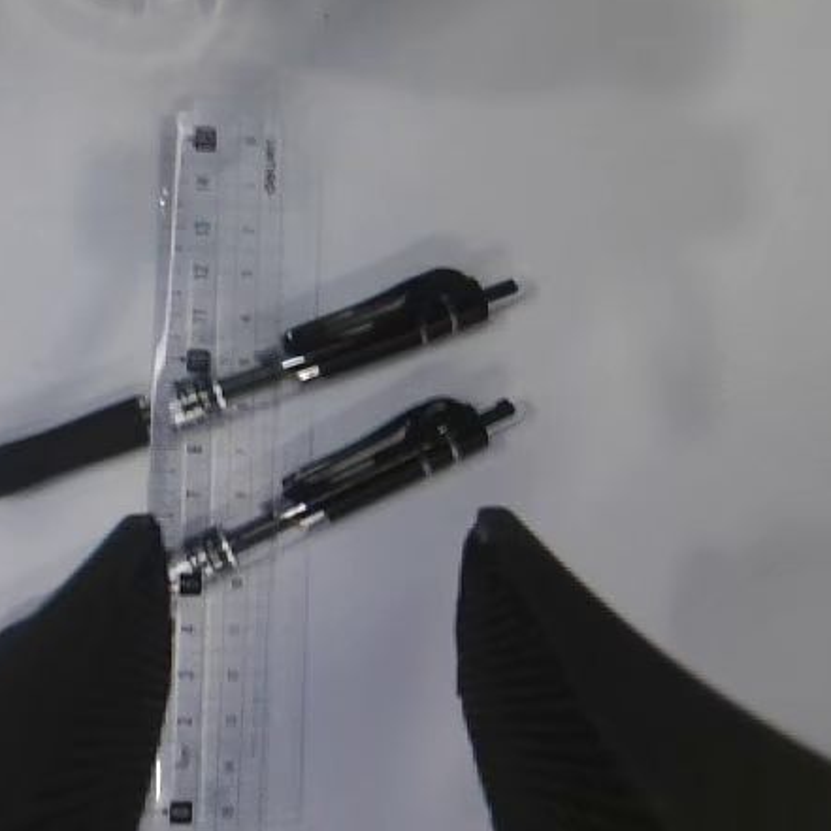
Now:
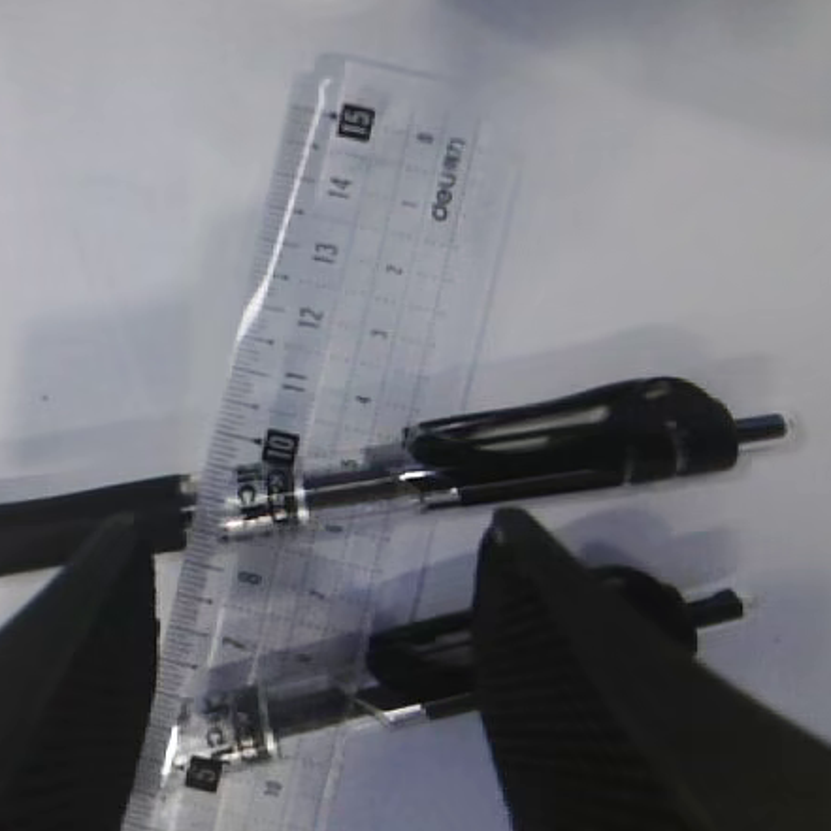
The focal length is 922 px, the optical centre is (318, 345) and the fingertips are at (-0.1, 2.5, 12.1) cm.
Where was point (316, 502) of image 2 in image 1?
[229, 393]
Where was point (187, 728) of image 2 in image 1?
[174, 558]
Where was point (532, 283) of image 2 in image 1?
[342, 223]
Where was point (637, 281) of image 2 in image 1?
[411, 209]
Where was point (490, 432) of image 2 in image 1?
[336, 326]
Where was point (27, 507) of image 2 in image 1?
[41, 437]
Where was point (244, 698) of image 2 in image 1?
[208, 534]
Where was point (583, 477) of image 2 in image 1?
[397, 343]
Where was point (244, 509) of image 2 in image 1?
[183, 407]
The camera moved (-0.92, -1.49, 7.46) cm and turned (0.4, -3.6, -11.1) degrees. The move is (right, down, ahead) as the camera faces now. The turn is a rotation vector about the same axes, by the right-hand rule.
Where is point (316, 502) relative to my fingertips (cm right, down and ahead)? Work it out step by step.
Match in image 1: (229, 393)
Lens distortion: small
Without the rotation = (229, 393) rotated by (-0.4, 3.6, 11.1) degrees = (279, 387)
Parallax in y = 387 - 502 = -115 px
Pixels from centre = 387 - 345 = 42 px
Depth = (focal length · move down - pixels from centre · move ahead) / parallax = (922 · (-1.49) - 42 · 7.46) / (-115) = (-1373.78 - 313.32) / (-115) = -1687.1 / (-115) = 14.7 cm
Right of the camera = (x - centre x) · depth / focal length = (316 - 318) · 14.7 / 922 = 0.0 cm
Down from the camera = (y - centre y) · depth / focal length = (502 - 345) · 14.7 / 922 = 2.5 cm
From the fingertips = (right, down, depth) - fingertips = (0.0, 2.5, 14.7) - (-0.1, 2.5, 12.1) = (0.1, 0.0, 2.6) cm
Would the fingertips close on that exact spot? no
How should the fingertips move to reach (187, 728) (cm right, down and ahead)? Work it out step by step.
Match in image 1: (174, 558)
Lens distortion: small
Without the rotation = (174, 558) rotated by (-0.4, 3.6, 11.1) degrees = (194, 537)
Parallax in y = 537 - 728 = -191 px
Pixels from centre = 537 - 345 = 192 px
Depth = (focal length · move down - pixels from centre · move ahead) / parallax = (922 · (-1.49) - 192 · 7.46) / (-191) = (-1373.78 - 1432.32) / (-191) = -2806.1 / (-191) = 14.7 cm
Right of the camera = (x - centre x) · depth / focal length = (187 - 318) · 14.7 / 922 = -2.1 cm
Down from the camera = (y - centre y) · depth / focal length = (728 - 345) · 14.7 / 922 = 6.1 cm
From the fingertips = (right, down, depth) - fingertips = (-2.1, 6.1, 14.7) - (-0.1, 2.5, 12.1) = (-2.0, 3.6, 2.6) cm
Would the fingertips close on that exact spot? no
